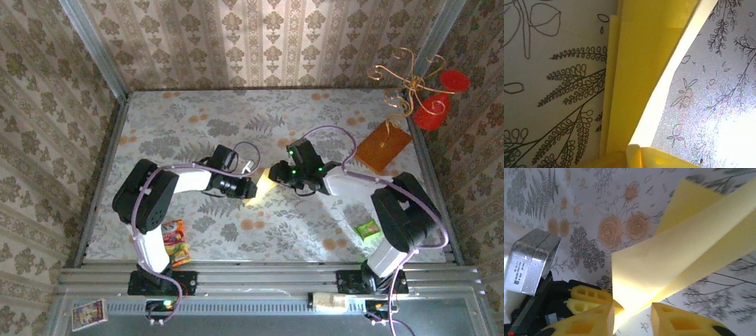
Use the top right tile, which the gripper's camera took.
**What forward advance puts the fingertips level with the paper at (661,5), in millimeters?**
about 18 mm

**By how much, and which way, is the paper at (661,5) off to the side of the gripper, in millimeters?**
right 9 mm

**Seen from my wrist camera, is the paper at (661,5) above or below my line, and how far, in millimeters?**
up 52 mm

